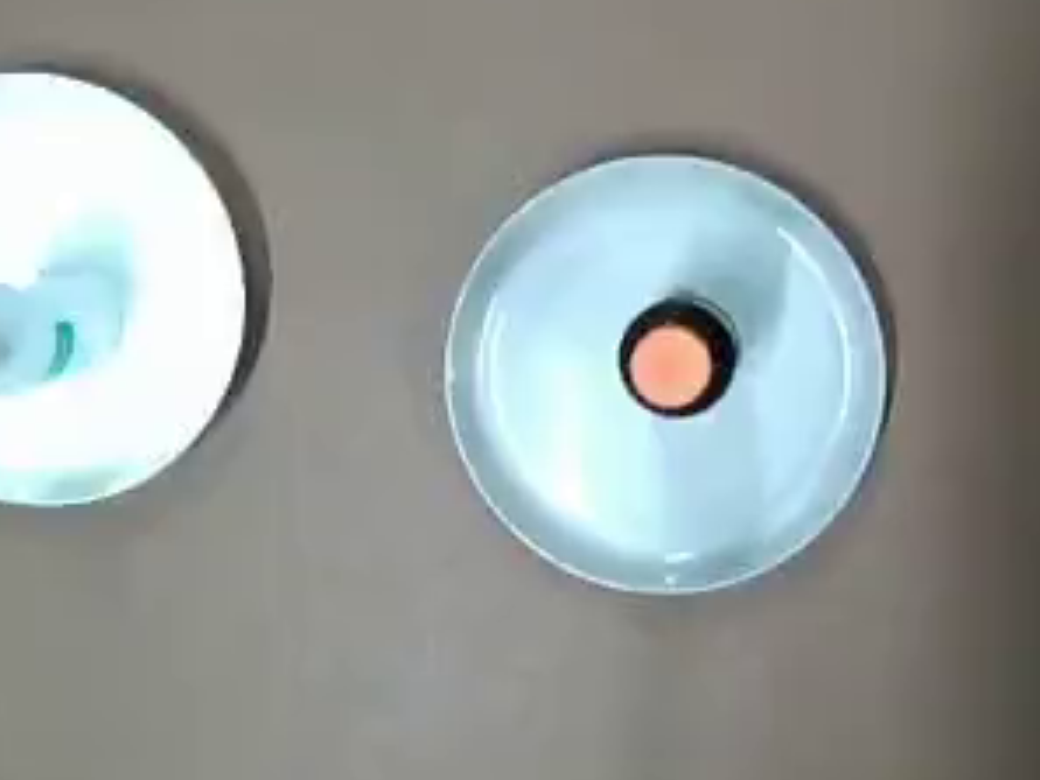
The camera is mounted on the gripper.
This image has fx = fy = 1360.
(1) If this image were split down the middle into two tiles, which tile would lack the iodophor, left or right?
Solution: left
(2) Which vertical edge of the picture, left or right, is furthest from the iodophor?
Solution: left
